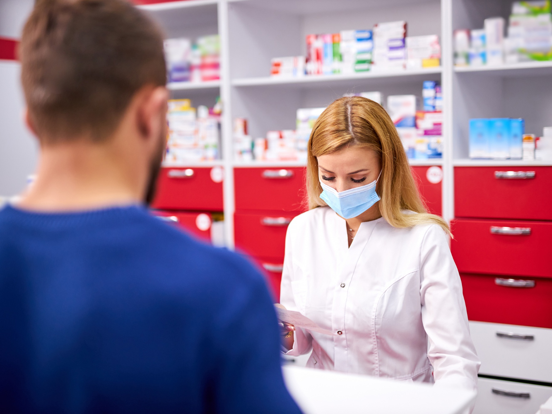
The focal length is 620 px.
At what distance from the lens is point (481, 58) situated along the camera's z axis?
107 inches

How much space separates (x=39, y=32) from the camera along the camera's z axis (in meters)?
0.59

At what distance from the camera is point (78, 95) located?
570 mm

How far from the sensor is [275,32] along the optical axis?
3507 millimetres

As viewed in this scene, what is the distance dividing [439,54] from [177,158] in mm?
1532

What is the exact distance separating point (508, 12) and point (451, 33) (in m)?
0.50

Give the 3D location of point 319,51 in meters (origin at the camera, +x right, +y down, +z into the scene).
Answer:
(0.22, -0.78, 3.10)

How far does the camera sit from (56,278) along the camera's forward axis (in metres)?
0.53

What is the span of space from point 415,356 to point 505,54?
1613mm

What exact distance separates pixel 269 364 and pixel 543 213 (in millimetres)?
2323

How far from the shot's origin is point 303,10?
3.49 metres

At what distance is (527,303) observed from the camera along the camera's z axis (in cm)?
266

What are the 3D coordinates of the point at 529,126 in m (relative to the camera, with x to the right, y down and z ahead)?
(1.28, -0.40, 3.09)

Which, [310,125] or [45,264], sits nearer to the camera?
[45,264]

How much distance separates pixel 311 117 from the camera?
3.05 m

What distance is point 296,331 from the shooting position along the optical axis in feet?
5.96

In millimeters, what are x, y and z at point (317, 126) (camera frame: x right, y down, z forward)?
(122, -239, 1828)

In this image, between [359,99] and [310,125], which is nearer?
[359,99]

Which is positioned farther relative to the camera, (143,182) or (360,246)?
(360,246)

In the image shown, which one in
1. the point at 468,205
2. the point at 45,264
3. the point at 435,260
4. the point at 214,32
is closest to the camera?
the point at 45,264

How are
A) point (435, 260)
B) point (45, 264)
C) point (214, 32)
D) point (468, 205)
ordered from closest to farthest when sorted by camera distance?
1. point (45, 264)
2. point (435, 260)
3. point (468, 205)
4. point (214, 32)

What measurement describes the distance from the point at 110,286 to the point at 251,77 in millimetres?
2992

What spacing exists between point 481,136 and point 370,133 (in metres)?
1.17
